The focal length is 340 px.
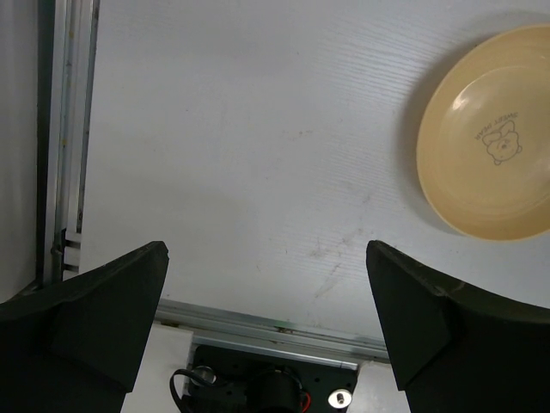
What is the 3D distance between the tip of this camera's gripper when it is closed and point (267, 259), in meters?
0.216

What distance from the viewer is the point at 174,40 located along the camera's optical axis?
29.9 cm

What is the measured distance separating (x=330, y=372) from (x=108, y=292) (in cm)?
37.1

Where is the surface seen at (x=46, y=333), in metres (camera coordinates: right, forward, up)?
(-0.051, 0.074, -0.027)

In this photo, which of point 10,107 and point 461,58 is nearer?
point 461,58

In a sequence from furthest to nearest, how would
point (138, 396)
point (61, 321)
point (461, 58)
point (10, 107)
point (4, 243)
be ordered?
point (138, 396) > point (4, 243) > point (10, 107) > point (461, 58) > point (61, 321)

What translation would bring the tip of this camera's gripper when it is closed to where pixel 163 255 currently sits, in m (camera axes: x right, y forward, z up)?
(-0.045, 0.001, -0.004)

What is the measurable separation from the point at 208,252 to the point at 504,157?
31.7cm

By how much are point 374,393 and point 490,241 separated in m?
0.231

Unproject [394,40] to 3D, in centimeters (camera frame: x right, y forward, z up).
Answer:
(10.6, 30.4, 15.6)

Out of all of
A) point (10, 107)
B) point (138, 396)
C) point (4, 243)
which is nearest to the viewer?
point (10, 107)

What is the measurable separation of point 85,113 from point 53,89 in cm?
6.0

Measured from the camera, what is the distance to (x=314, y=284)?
373 mm

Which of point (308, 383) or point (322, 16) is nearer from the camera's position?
point (322, 16)

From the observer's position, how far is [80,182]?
0.344 m

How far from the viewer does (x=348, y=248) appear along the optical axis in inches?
14.24

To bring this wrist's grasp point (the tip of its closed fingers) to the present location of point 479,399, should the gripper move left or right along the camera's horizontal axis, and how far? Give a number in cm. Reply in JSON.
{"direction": "right", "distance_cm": 4.9}

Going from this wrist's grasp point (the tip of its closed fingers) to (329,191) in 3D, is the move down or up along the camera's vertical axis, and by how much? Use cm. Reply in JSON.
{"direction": "up", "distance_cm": 3.7}

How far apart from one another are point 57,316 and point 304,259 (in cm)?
29.9

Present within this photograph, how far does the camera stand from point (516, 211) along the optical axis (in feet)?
1.125

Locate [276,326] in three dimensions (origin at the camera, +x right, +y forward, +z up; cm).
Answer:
(-0.1, 38.8, -13.3)

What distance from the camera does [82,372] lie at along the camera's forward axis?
88mm

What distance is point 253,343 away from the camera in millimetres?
392

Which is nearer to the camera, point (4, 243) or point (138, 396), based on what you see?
point (4, 243)

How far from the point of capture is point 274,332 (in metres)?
0.391

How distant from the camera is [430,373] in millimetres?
89

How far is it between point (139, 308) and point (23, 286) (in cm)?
37.1
